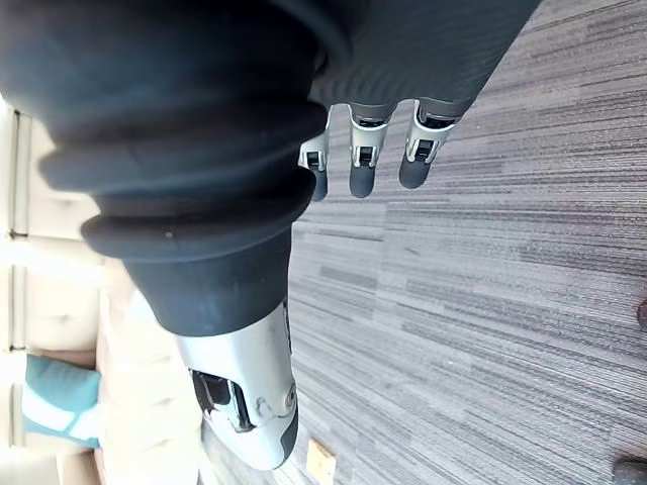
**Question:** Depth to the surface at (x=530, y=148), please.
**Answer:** 20.9 inches.

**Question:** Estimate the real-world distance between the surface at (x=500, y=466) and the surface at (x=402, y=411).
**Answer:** 8.1 inches.

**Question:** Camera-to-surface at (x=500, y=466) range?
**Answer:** 21.8 inches.

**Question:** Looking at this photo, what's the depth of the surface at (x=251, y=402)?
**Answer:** 3.1 inches.

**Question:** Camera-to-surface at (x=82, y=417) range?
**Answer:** 54.8 inches.

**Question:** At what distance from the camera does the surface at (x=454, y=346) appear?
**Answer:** 24.4 inches.

